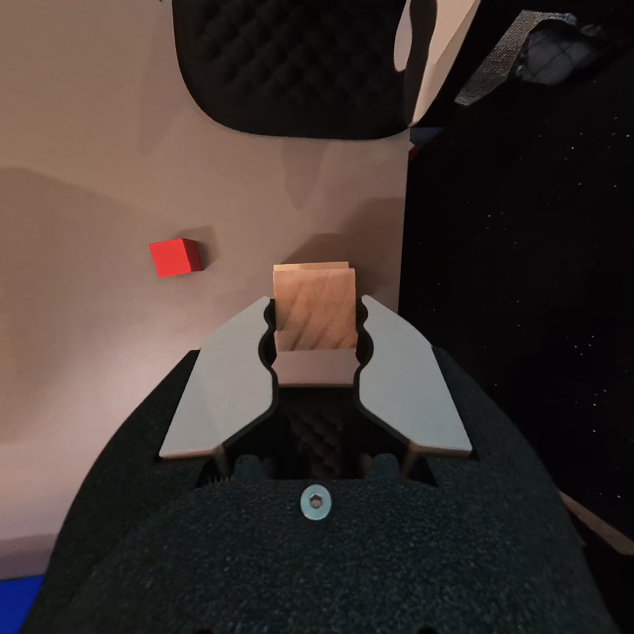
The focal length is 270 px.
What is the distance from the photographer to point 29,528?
0.851ft

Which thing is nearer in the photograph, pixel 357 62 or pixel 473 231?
pixel 357 62

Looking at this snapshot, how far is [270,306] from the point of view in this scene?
11.7cm

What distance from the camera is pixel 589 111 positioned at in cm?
19.5

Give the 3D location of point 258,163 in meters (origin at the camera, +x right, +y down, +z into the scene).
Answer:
(-0.046, -0.120, 0.209)

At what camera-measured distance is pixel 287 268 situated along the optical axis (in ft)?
0.519

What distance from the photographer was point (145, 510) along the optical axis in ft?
0.172

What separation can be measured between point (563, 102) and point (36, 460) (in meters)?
0.547

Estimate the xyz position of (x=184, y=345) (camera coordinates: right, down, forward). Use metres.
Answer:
(-0.117, 0.025, 0.235)

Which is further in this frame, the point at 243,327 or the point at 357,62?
the point at 357,62

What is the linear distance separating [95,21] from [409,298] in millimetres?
310

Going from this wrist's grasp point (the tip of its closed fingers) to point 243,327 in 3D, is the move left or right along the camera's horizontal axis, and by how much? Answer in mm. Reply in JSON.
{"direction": "left", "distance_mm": 28}

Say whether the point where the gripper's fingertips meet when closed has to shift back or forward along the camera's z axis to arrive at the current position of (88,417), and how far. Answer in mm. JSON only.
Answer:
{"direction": "forward", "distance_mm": 97}

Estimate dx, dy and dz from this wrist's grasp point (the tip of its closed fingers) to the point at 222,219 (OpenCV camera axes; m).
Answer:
(-0.076, -0.071, 0.071)

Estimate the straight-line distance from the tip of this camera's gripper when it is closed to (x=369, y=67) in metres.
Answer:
0.173

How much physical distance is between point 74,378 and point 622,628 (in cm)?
61.4

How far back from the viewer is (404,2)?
0.581 feet

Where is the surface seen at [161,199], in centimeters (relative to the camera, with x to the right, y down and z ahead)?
(-12.3, -9.3, 21.0)

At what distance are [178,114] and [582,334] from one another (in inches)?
13.43

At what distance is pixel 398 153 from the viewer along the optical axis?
0.214 metres

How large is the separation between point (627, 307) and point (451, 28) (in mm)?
197

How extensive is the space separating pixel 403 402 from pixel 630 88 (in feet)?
0.913

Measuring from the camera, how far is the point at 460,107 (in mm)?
416

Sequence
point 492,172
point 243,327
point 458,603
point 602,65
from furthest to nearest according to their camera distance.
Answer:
1. point 602,65
2. point 492,172
3. point 243,327
4. point 458,603

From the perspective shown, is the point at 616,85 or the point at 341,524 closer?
the point at 341,524

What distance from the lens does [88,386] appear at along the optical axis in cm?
23.6

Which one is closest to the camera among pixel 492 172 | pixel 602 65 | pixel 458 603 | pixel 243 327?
pixel 458 603
